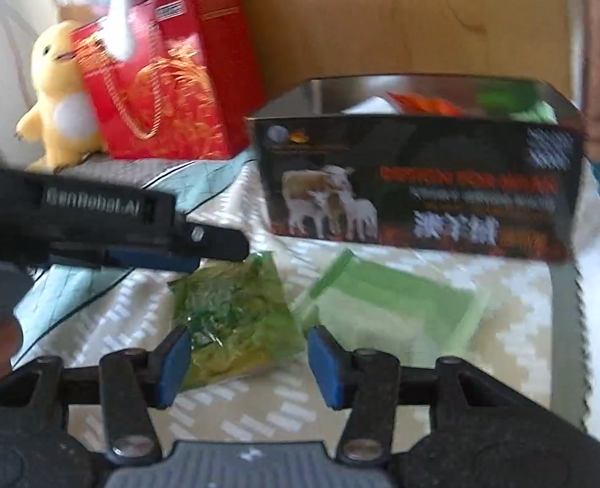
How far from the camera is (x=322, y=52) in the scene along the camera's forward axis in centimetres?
40.4

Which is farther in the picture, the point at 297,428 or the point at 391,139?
the point at 391,139

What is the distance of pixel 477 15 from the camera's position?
30.7cm

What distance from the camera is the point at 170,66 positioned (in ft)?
1.201

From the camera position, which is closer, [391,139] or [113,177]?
[391,139]

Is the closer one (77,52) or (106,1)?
(106,1)

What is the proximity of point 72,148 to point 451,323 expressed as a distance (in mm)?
536

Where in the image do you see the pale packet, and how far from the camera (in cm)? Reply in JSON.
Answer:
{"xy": [392, 308], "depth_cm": 16.8}

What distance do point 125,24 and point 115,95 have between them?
0.142 metres

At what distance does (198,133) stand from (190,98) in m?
0.041

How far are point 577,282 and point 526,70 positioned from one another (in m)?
0.257

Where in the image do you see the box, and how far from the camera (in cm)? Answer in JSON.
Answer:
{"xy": [420, 190], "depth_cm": 20.9}

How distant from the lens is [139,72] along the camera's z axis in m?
0.384

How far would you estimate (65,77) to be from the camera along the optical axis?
41.5 cm

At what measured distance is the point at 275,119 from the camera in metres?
0.219

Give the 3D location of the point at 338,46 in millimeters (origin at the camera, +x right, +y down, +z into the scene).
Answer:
(48, -218, 392)

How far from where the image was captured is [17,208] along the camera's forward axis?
0.317 feet

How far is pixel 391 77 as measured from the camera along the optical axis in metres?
0.293

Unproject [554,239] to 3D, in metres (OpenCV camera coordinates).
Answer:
(0.149, -0.003, 0.190)

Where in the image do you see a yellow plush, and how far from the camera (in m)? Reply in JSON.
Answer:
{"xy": [60, 95], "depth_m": 0.432}
